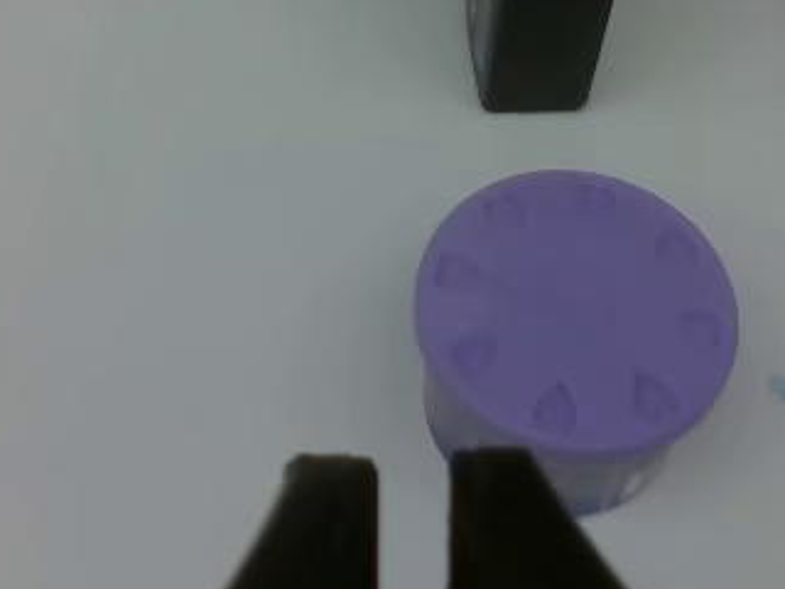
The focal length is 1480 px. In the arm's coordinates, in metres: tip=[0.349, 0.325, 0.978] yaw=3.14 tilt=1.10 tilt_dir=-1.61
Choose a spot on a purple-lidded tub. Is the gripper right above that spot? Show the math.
Purple-lidded tub: pixel (572, 320)
Spot straight below the gripper: below the picture
Error right in the picture ≈ 0.057 m
Error up in the picture ≈ 0.134 m
Picture right, in the arm's axes = (cos(yaw), sin(yaw)) = (cos(3.14), sin(3.14)) = (-1.000, 0.002)
Picture up, in the arm's axes = (-sin(yaw), cos(yaw)) = (-0.002, -1.000)
Move = error right × picture right + error up × picture up = 0.057 × (-1.000, 0.002) + 0.134 × (-0.002, -1.000) = (-0.057, -0.134) m
New position = tip + move = (0.349, 0.325) + (-0.057, -0.134) = (0.292, 0.191) m
Distance to move = √((-0.057)² + (-0.134)²) = 0.146 m
Lined up (within 0.02 m)? 0.146 ≥ 0.02, so no
